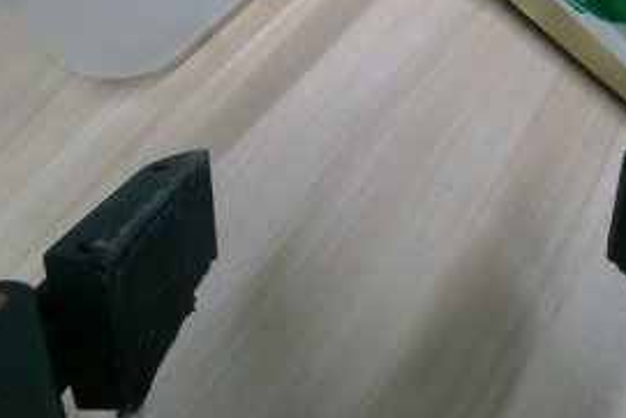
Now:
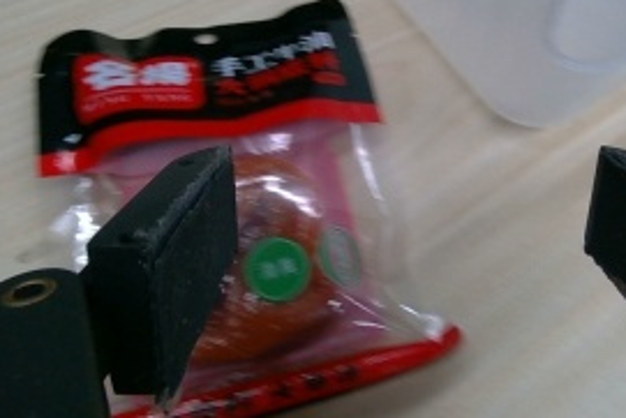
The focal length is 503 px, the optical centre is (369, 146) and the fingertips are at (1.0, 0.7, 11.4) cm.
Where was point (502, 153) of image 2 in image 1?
[115, 123]
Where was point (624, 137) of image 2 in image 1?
[284, 47]
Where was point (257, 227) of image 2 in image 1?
out of view
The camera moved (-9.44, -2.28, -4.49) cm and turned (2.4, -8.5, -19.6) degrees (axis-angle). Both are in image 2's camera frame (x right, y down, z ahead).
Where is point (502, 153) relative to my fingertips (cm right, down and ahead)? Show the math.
Match in image 1: (115, 123)
Lens distortion: small
Corrected for the turn = (115, 123) rotated by (-2.4, 8.5, 19.6) degrees = (219, 78)
Shift in x = 219 - 502 = -283 px
Pixels from centre = 219 - 369 = -150 px
Depth = (focal length × move right - pixels from centre × move ahead) / shift = (503 × (-9.44) - (-150) × (-4.49)) / (-283) = (-4748.32 - 673.5) / (-283) = -5421.82 / (-283) = 19.2 cm
Right of the camera = (x - centre x) × depth / focal length = (502 - 369) × 19.2 / 503 = 5.1 cm
Down from the camera = (y - centre y) × depth / focal length = (153 - 146) × 19.2 / 503 = 0.3 cm
From the fingertips = (right, down, depth) - fingertips = (5.1, 0.3, 19.2) - (1.0, 0.7, 11.4) = (4.1, -0.4, 7.8) cm
If I closed now, would that point be between the fingertips? no
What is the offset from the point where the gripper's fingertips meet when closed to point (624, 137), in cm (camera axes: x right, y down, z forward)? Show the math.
Match in image 1: (284, 47)
Lens distortion: small
Corrected for the turn = (284, 47) rotated by (-2.4, 8.5, 19.6) degrees = (392, 59)
Shift in x = 392 - 624 = -232 px
Pixels from centre = 392 - 369 = 23 px
Depth = (focal length × move right - pixels from centre × move ahead) / shift = (503 × (-9.44) - 23 × (-4.49)) / (-232) = (-4748.32 - (-103.27)) / (-232) = -4645.05 / (-232) = 20.0 cm
Right of the camera = (x - centre x) × depth / focal length = (624 - 369) × 20.0 / 503 = 10.1 cm
Down from the camera = (y - centre y) × depth / focal length = (137 - 146) × 20.0 / 503 = -0.4 cm
From the fingertips = (right, down, depth) - fingertips = (10.1, -0.4, 20.0) - (1.0, 0.7, 11.4) = (9.1, -1.1, 8.6) cm
If I closed now, would that point be between the fingertips? no
